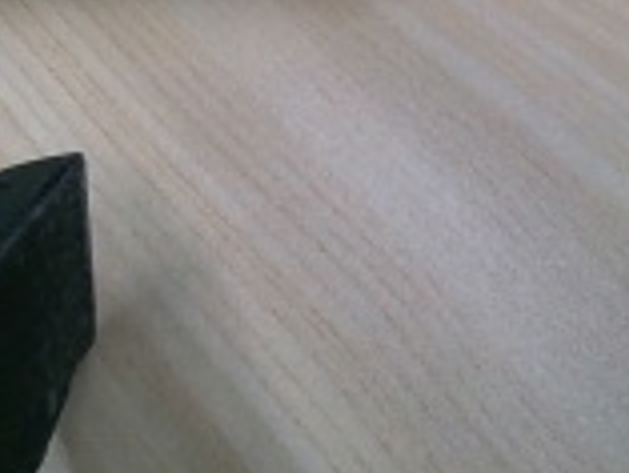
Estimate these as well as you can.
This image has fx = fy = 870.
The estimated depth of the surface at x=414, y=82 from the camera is 4.6 inches.
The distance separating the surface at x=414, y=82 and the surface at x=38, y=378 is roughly 2.5 inches.
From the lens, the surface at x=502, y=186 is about 4.4 inches away.
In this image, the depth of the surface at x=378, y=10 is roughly 4.8 inches.
